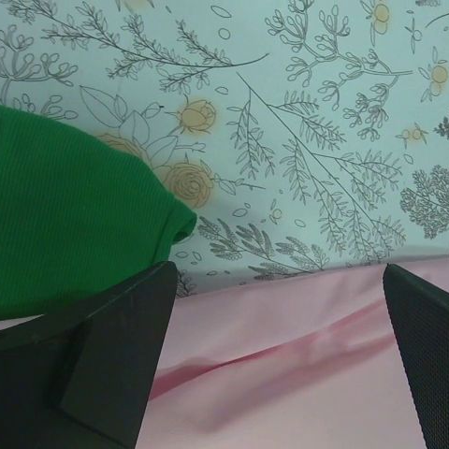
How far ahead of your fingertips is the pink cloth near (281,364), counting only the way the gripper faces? Approx. 0.6 centimetres
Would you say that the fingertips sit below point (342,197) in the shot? Yes
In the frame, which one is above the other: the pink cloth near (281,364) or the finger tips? The finger tips
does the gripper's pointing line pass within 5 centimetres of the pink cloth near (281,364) No
